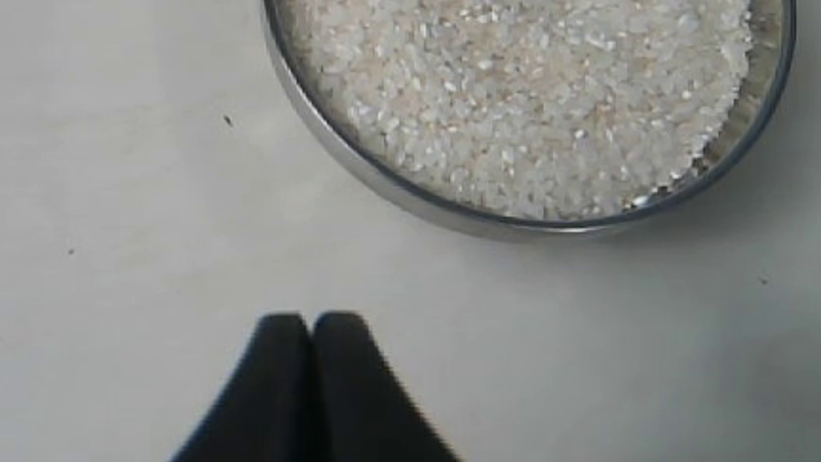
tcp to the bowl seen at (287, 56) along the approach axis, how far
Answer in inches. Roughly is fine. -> 5 inches forward.
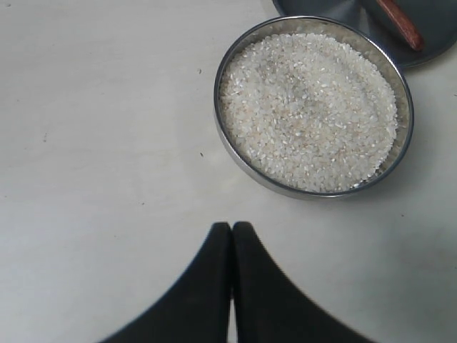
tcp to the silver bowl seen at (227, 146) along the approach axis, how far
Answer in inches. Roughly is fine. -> 5 inches forward.
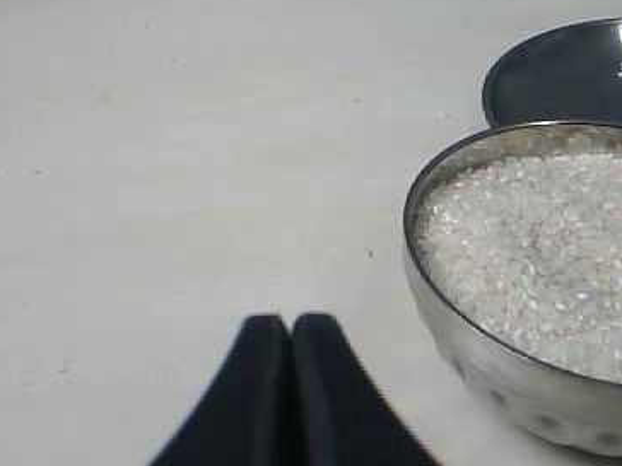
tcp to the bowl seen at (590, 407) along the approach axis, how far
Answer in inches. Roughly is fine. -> 4 inches forward.
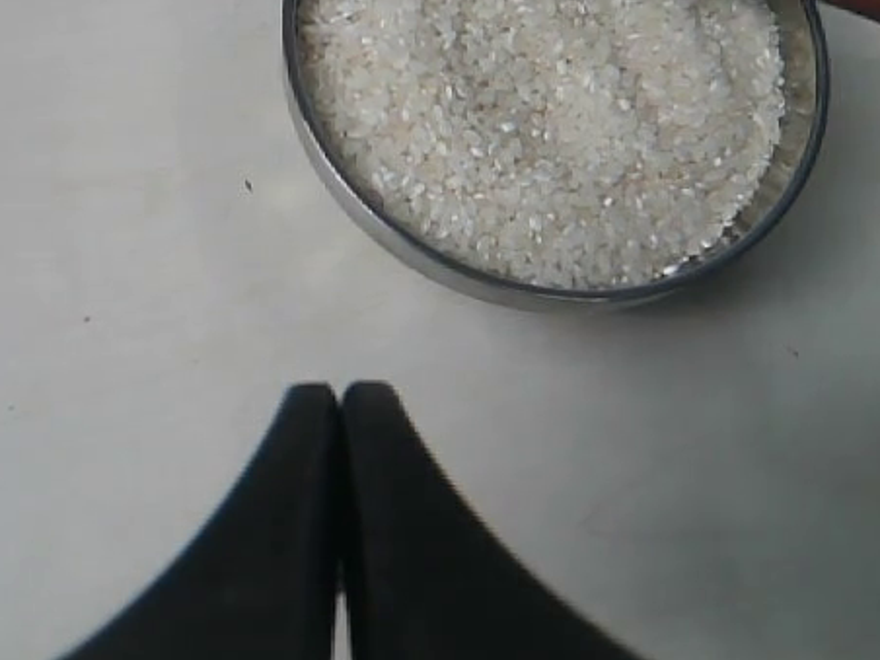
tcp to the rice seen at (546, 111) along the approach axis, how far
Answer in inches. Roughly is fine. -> 5 inches forward.
